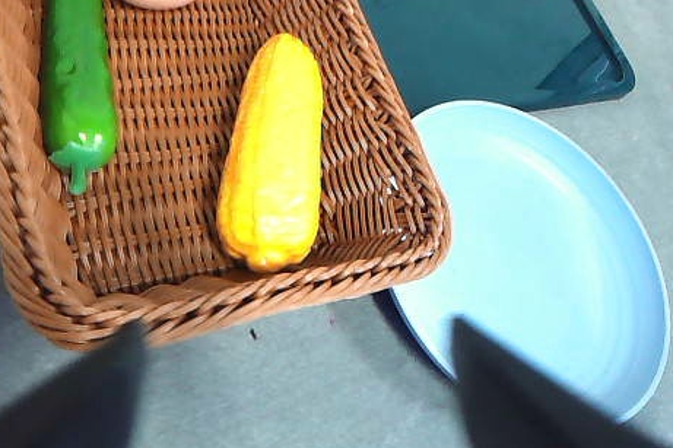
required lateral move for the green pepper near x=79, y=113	Left
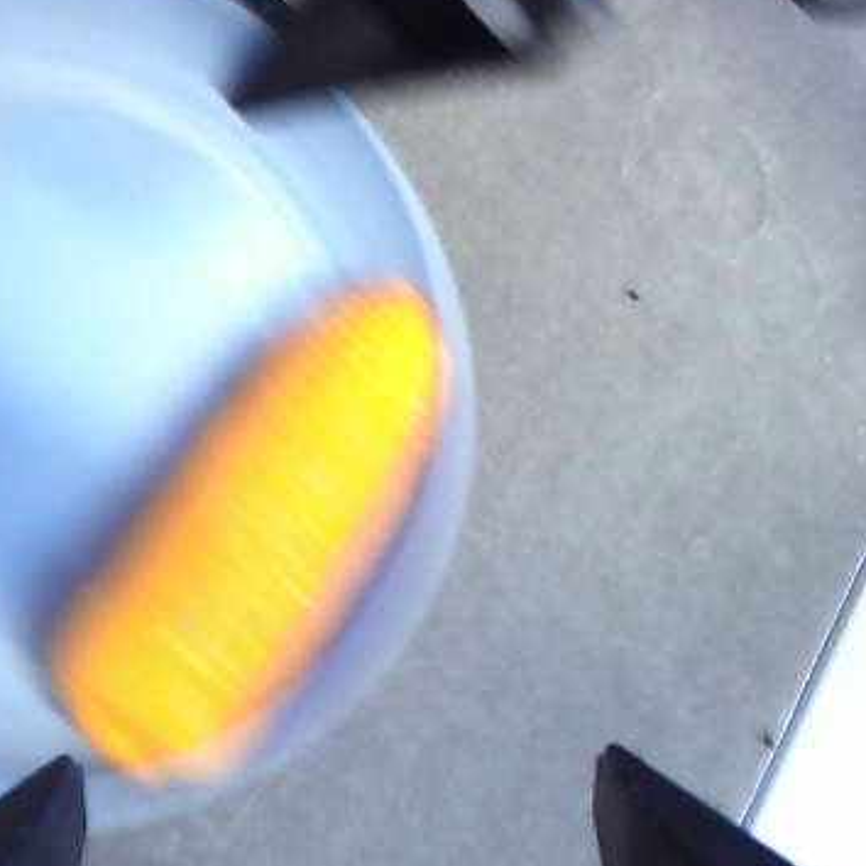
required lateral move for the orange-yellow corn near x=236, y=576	Left
